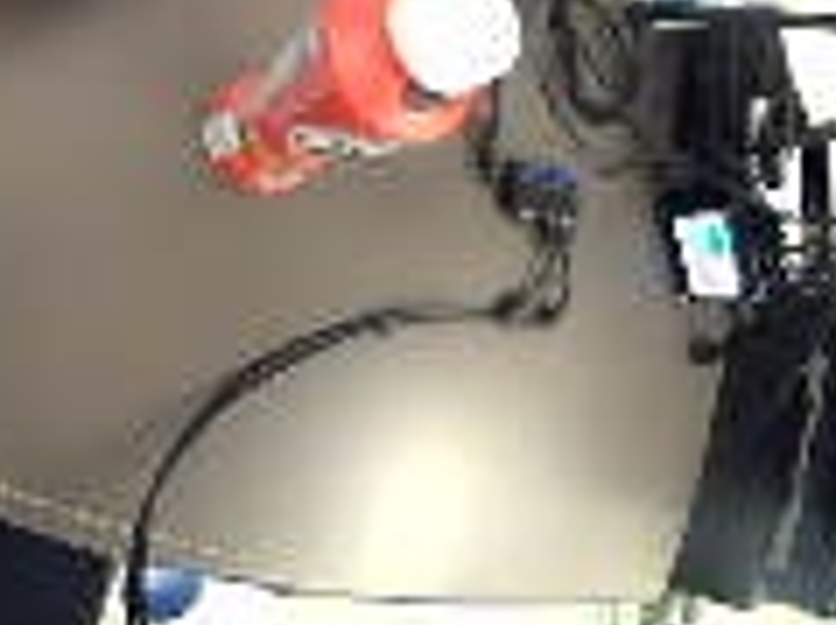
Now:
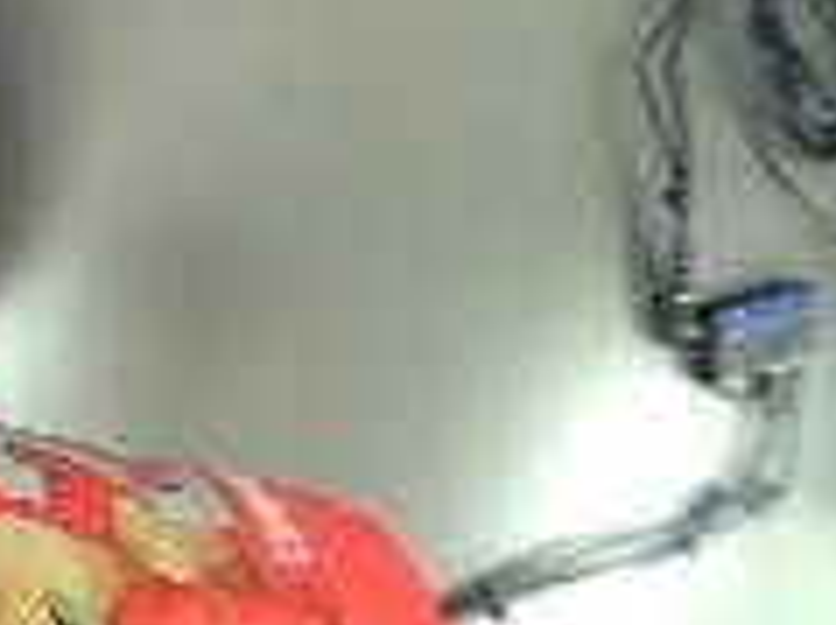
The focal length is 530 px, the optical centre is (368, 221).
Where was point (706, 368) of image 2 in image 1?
[507, 198]
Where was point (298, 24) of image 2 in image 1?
out of view
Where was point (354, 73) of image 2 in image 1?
out of view
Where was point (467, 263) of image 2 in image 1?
hidden
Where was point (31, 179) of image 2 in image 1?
out of view
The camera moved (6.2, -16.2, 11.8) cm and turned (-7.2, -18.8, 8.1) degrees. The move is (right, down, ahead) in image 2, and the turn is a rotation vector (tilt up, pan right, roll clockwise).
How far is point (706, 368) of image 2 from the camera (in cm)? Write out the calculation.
Match in image 1: (507, 198)
Lens distortion: too large to triangulate
Estimated depth ≈ 23.6 cm
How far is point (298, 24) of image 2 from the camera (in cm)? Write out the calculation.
Match in image 1: out of view, so can't triangulate
Estimated depth ≈ 19.4 cm
